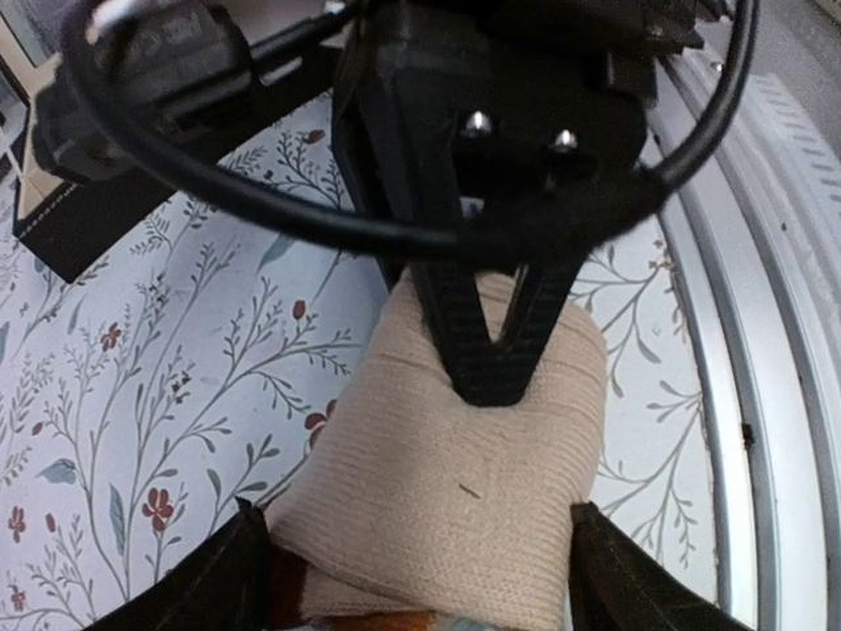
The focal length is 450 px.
<question>With depth held fixed, what translation aligns the gripper with the tan knit seen at x=430, y=500? Use centimetres.</question>
<answer>right by 0.2 cm / up by 2.2 cm</answer>
